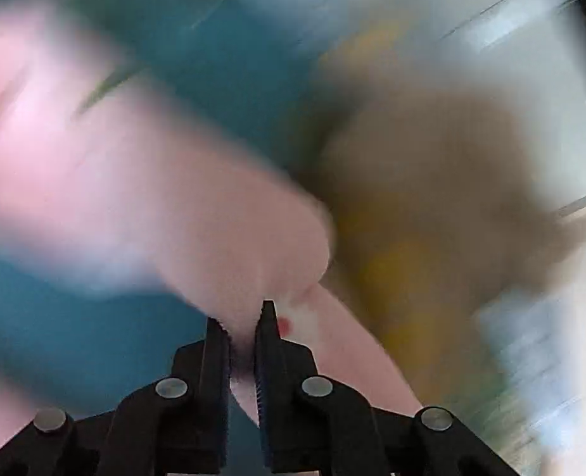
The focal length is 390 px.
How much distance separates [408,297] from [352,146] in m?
0.141

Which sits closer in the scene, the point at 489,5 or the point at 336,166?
the point at 336,166

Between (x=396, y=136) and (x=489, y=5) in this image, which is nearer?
(x=396, y=136)

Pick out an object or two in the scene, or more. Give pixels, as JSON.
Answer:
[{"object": "pink garment", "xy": [60, 169]}, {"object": "teal bedspread", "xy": [35, 302]}]

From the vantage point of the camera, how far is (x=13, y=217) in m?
0.155

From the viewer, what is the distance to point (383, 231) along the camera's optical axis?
0.322 metres

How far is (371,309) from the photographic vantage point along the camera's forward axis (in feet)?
1.028

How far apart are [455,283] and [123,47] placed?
13.09 inches

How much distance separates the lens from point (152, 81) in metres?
0.266

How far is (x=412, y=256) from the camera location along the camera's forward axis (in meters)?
0.317

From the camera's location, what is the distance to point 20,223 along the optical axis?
157mm

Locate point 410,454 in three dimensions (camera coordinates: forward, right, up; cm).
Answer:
(6.9, 2.5, -4.5)

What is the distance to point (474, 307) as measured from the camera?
1.055ft

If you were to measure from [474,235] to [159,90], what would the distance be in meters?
0.286

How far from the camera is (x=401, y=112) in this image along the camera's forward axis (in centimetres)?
34.3

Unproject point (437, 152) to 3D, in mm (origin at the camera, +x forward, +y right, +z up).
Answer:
(328, 131, 73)

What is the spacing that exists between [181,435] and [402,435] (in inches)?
1.77

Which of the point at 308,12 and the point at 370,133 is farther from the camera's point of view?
the point at 308,12
